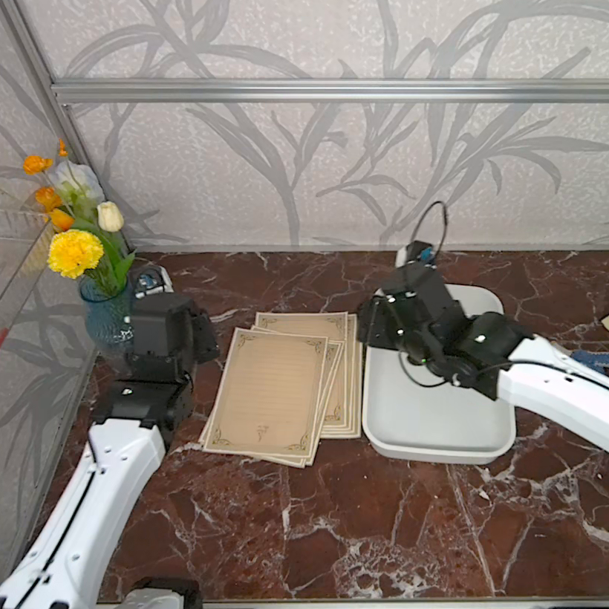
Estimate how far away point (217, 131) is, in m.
1.047
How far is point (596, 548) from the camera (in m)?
0.831
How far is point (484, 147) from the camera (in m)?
1.085
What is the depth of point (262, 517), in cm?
86.6
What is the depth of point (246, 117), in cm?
102.6
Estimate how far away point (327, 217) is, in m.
1.214
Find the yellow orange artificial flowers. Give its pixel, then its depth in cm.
(84, 244), 78.9 cm
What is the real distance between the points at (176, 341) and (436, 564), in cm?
51.6
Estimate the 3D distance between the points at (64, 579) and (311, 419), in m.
0.562
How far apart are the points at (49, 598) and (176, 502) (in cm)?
48.7
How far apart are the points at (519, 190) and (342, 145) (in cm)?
39.1
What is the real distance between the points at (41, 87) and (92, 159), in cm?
16.3
